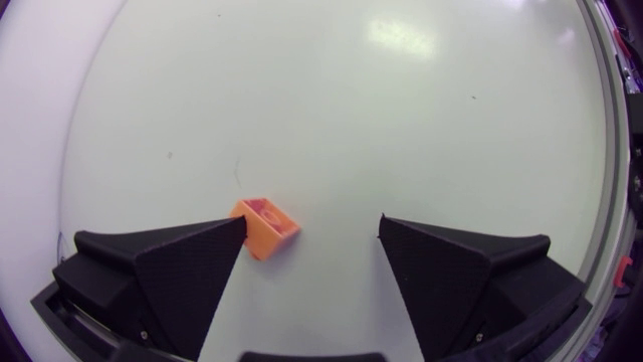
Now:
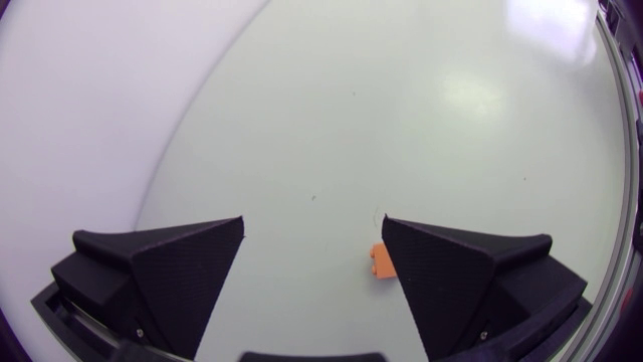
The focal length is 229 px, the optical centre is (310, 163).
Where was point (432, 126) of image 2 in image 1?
[314, 33]
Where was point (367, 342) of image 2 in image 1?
[266, 342]
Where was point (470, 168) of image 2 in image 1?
[376, 83]
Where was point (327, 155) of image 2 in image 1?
[181, 97]
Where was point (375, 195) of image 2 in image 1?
[233, 139]
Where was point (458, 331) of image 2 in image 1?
on the gripper
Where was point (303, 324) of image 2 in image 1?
hidden
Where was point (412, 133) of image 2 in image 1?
[284, 46]
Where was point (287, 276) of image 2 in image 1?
hidden
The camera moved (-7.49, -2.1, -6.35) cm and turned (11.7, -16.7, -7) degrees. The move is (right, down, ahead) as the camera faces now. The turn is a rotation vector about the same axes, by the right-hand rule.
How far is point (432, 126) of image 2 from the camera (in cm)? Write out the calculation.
Match in image 1: (314, 33)
Lens distortion: too large to triangulate
Depth ≈ 22.3 cm
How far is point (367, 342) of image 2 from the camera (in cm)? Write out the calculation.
Match in image 1: (266, 342)
Lens distortion: too large to triangulate
Depth ≈ 17.6 cm
